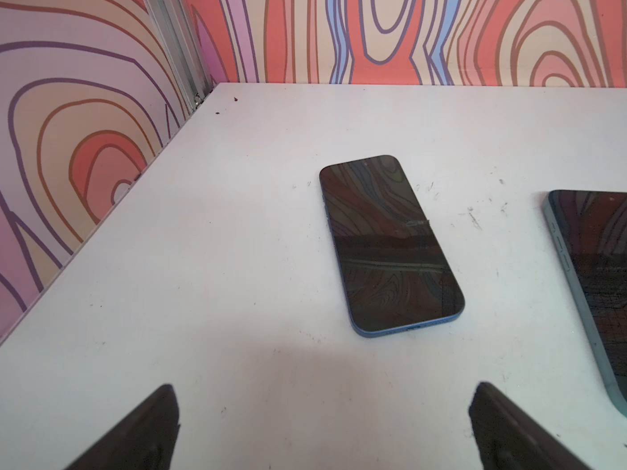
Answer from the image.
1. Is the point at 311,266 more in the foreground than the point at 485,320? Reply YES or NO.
NO
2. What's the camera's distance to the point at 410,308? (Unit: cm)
18.0 cm
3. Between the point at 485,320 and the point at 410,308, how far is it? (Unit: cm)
4.5 cm
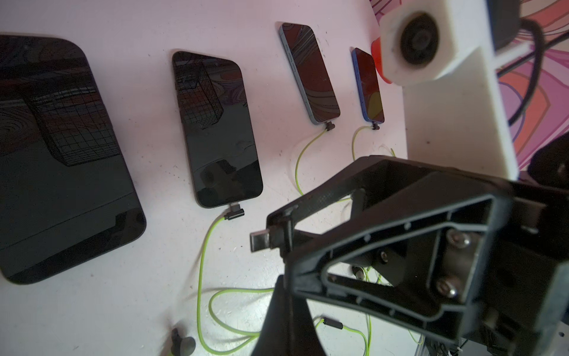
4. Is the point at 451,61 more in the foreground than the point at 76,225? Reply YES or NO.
YES
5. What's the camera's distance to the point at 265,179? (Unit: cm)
23.6 cm
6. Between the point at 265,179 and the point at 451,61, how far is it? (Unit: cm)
18.7 cm
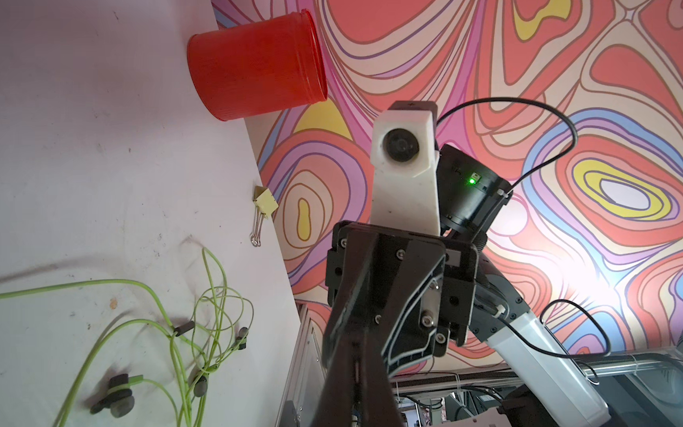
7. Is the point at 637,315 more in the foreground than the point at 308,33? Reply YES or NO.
NO
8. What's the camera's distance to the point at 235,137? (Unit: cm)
41.4 cm
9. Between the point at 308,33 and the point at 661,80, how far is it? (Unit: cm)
62.8 cm
